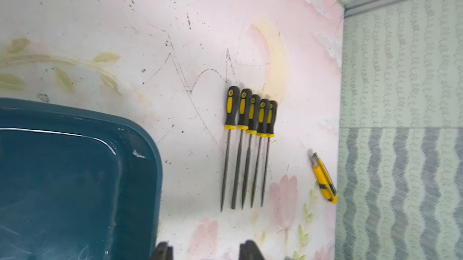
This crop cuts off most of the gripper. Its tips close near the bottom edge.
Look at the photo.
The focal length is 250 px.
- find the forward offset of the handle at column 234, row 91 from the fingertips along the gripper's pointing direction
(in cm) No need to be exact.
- 29 centimeters
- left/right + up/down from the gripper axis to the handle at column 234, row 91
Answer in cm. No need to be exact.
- right by 4 centimeters, down by 5 centimeters
